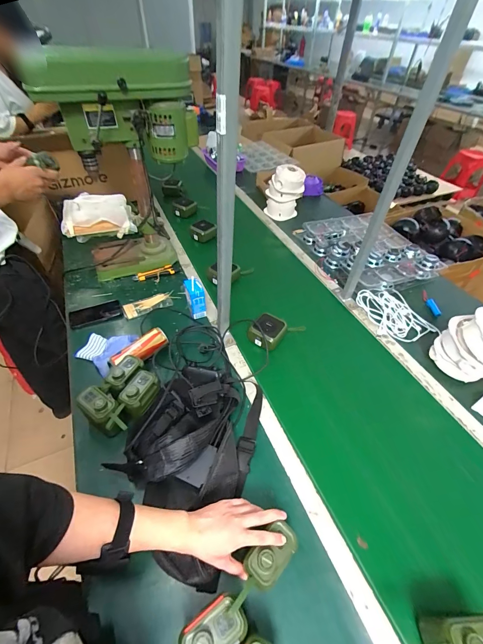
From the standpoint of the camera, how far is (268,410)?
2.280ft

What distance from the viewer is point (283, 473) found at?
0.597 metres

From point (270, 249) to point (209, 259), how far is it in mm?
267

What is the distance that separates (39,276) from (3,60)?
110.1 cm

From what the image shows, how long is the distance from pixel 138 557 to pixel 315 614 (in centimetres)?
30.8

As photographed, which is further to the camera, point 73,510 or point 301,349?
point 301,349

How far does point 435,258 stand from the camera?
40.30 inches

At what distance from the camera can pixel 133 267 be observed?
3.327 feet

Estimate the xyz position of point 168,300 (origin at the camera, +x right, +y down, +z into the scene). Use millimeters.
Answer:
(-239, -72, 942)

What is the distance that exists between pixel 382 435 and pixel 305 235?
793 mm

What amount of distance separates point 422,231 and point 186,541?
5.326 feet

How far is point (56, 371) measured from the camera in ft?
3.544

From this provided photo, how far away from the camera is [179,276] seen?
41.02 inches

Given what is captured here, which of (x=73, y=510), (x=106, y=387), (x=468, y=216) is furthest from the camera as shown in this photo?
(x=468, y=216)

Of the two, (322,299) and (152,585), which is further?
(322,299)

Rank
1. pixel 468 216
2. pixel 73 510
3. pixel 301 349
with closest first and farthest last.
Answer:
pixel 73 510
pixel 301 349
pixel 468 216

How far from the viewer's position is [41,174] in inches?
29.87

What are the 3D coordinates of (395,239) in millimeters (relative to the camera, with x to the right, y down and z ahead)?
(634, -341, 1182)

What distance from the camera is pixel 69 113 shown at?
722mm

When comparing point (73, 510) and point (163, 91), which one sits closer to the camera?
point (73, 510)

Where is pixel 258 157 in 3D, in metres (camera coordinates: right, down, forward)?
(0.113, -1.075, 1.870)

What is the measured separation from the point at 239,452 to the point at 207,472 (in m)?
0.088

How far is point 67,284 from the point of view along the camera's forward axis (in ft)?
3.210
